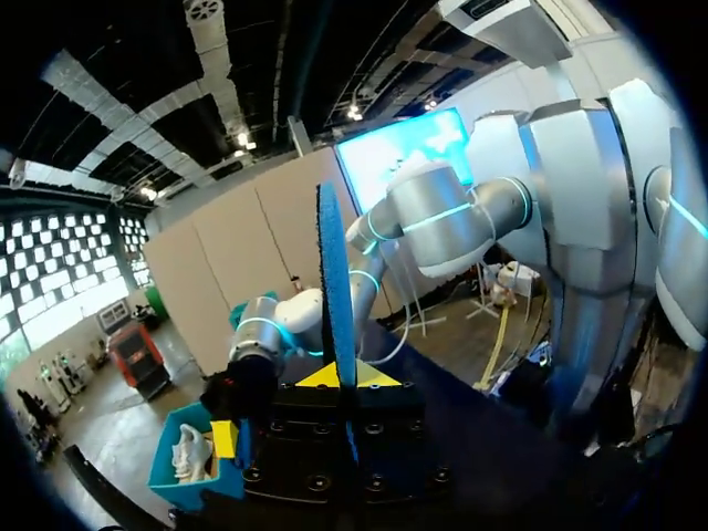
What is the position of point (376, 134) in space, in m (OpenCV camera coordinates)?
(0.193, -1.068, 1.600)

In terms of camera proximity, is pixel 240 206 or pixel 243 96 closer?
pixel 240 206

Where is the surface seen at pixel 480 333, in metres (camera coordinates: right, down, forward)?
(1.087, 0.526, 1.717)

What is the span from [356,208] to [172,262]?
2.01 meters

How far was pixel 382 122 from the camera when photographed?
6.65 m

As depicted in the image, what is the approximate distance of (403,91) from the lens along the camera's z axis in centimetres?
530.6

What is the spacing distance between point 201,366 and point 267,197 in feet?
6.79

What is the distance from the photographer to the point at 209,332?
6.981 ft

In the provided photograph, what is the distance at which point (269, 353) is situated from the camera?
34.5 centimetres

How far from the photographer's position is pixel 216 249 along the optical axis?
200.4 cm

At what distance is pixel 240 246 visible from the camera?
202.5 cm

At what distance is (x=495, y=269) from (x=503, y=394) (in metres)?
1.64

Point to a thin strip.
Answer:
(332, 287)

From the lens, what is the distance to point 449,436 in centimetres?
40.3

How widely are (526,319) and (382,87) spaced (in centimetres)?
700.1

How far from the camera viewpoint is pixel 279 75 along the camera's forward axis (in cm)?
384.7

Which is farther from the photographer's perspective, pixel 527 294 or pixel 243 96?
pixel 243 96

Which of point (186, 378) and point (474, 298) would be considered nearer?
point (474, 298)
